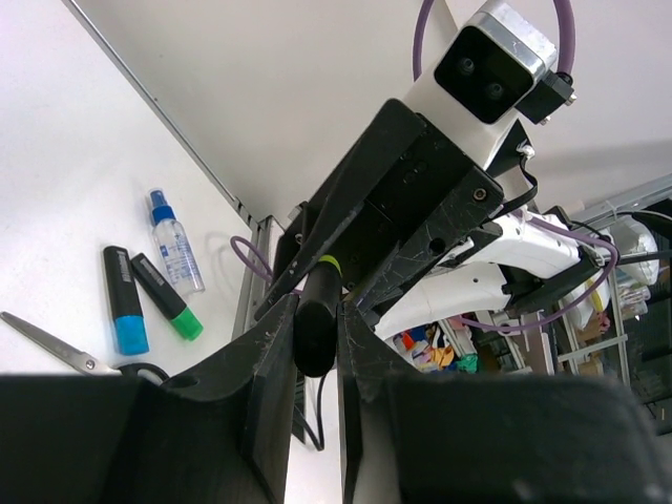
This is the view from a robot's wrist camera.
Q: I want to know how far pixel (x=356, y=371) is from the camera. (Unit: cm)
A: That's 8.1 cm.
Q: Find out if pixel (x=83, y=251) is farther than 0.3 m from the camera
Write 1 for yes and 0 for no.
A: 1
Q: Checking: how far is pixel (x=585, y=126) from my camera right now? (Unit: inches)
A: Its depth is about 27.8 in.
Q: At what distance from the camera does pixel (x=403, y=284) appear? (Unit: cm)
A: I'd say 20.2 cm.
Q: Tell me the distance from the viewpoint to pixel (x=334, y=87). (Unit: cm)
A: Pixel (x=334, y=87) sits about 67.2 cm away.
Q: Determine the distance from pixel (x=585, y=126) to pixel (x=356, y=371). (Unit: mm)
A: approx 803 mm
